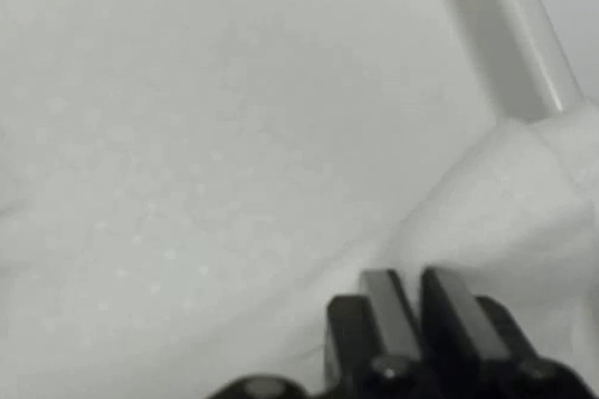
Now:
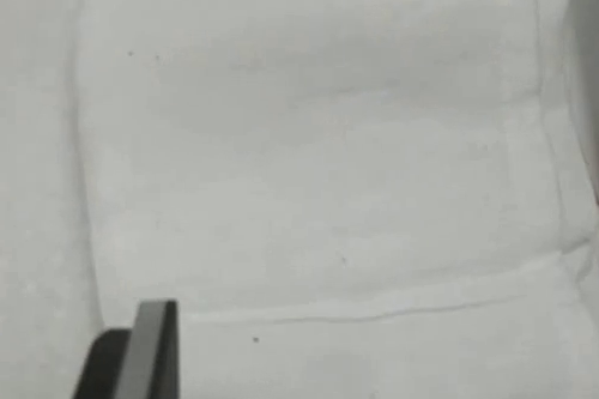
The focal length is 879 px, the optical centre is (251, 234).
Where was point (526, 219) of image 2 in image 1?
out of view
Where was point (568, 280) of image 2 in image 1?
out of view
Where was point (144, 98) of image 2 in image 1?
out of view
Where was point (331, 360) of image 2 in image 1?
out of view
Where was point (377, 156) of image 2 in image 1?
out of view
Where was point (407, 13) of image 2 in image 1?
out of view
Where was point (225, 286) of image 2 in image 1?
out of view
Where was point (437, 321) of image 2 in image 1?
out of view
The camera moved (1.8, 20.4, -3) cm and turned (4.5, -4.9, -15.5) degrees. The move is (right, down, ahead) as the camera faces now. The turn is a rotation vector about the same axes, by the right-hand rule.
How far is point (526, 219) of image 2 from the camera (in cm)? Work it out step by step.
In image 1: out of view, so can't triangulate
Estimated depth: about 26.6 cm
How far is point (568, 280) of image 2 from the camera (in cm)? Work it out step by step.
In image 1: out of view, so can't triangulate
Estimated depth: about 26.6 cm
